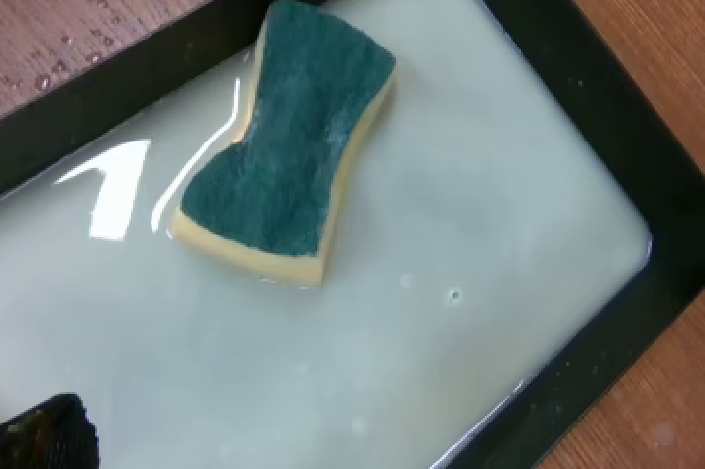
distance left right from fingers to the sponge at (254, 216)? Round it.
I'd say 5 cm left.

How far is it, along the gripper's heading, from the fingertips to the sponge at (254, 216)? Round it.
About 12 cm, forward only.

